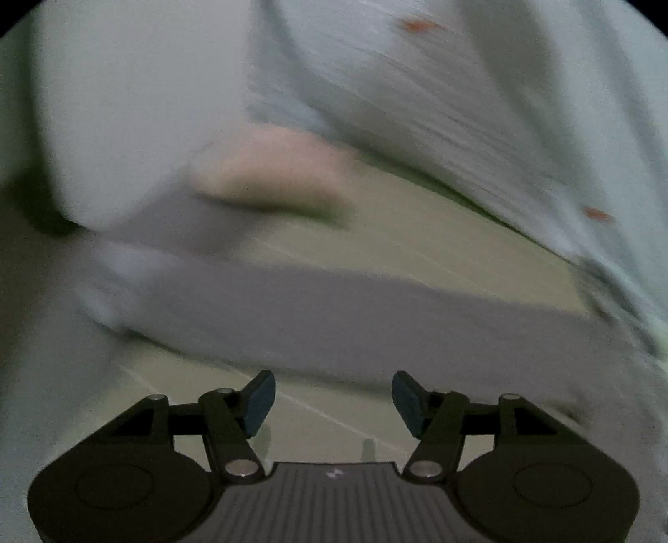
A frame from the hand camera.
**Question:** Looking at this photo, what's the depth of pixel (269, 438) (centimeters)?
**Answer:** ~17.7 cm

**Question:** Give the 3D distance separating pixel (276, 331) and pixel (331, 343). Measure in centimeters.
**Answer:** ~4.3 cm

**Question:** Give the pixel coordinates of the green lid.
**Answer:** I don't see any green lid in this image.

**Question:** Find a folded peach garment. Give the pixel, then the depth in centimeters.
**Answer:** (276, 176), 31.5 cm

